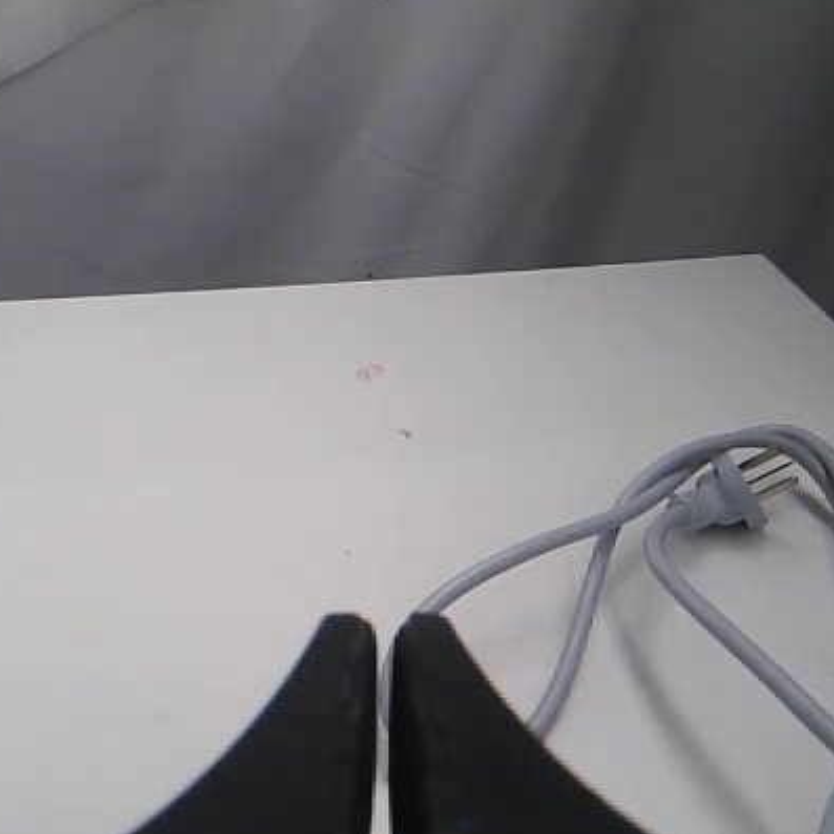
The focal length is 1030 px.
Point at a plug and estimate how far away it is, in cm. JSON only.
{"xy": [730, 494], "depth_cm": 41.8}
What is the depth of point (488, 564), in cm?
37.8
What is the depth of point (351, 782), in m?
0.081
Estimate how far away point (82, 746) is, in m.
0.354
